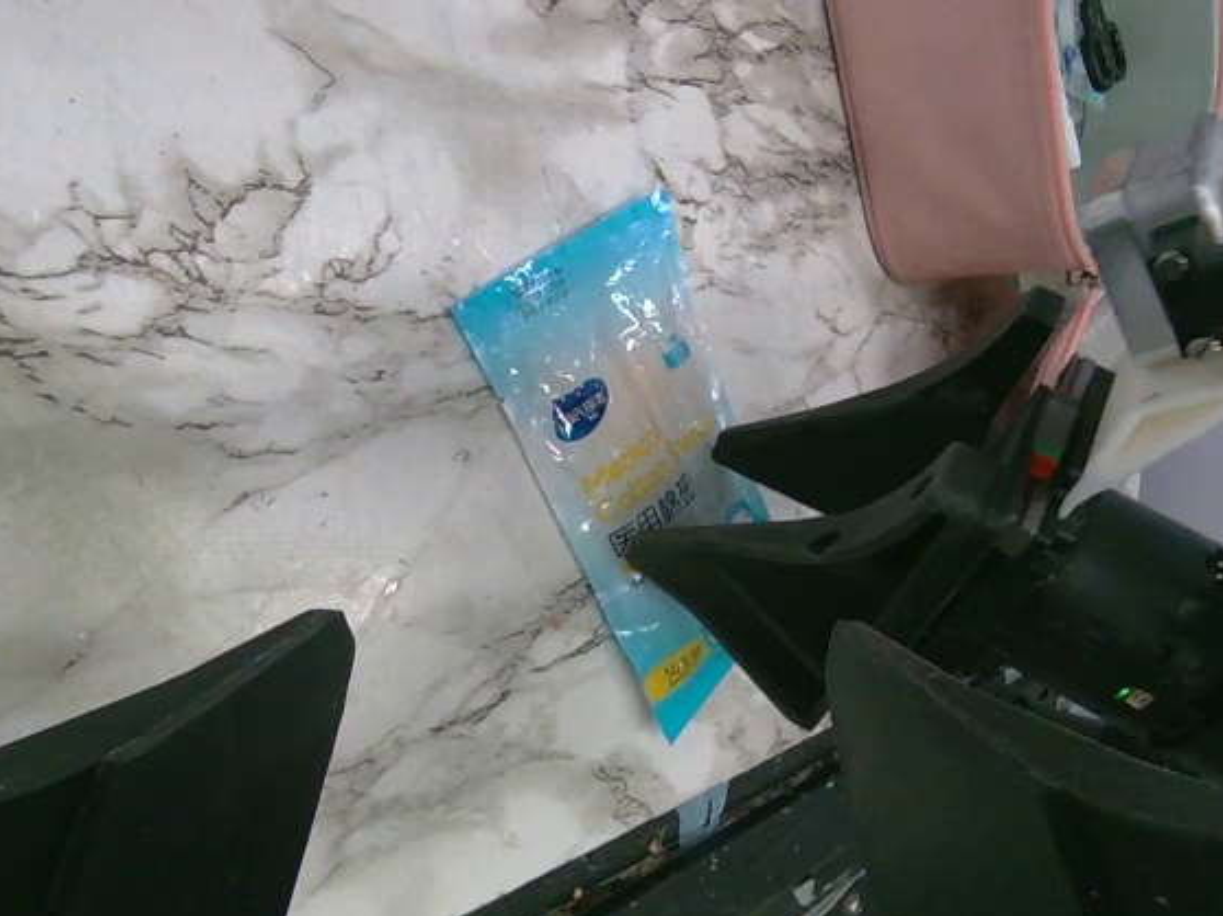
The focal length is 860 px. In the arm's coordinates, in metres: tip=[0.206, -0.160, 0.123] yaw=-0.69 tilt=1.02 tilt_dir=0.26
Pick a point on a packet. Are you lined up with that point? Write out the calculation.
Packet: pixel (588, 345)
Spot straight below the gripper: (306, 575)
Error right in the image ≈ 0.095 m
Error up in the image ≈ 0.067 m
Image right, in the arm's axes = (cos(yaw), sin(yaw)) = (cos(-0.69), sin(-0.69)) = (0.771, -0.637)
Image up, in the arm's axes = (-sin(yaw), cos(yaw)) = (0.637, 0.771)
Move = error right × image right + error up × image up = 0.095 × (0.771, -0.637) + 0.067 × (0.637, 0.771) = (0.116, -0.009) m
Goal = tip + move = (0.206, -0.160) + (0.116, -0.009) = (0.322, -0.169) m
Distance to move = √(0.116² + (-0.009)²) = 0.116 m
Lined up (within 0.02 m)? 0.116 ≥ 0.02, so no
